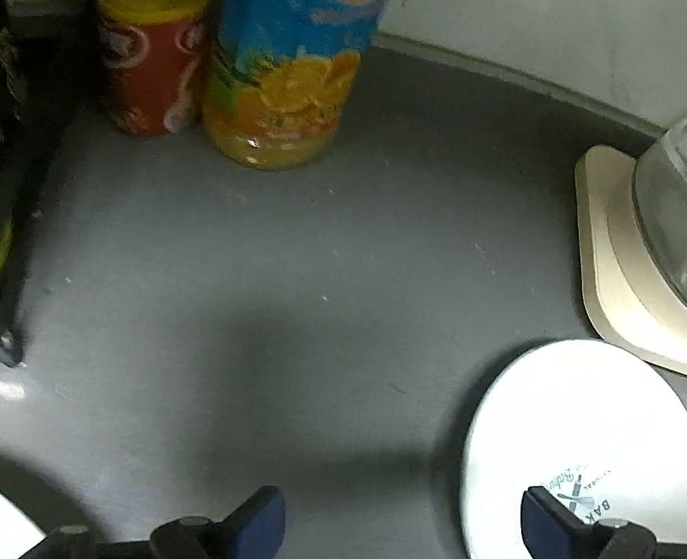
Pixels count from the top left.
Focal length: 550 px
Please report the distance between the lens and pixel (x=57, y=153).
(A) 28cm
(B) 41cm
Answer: A
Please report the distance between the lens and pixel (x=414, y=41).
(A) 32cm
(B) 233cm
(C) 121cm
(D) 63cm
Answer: A
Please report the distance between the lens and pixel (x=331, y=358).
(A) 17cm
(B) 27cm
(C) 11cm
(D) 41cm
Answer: B
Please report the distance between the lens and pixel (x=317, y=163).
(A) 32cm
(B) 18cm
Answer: A
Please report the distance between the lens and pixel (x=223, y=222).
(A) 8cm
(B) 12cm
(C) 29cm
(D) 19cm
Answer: C
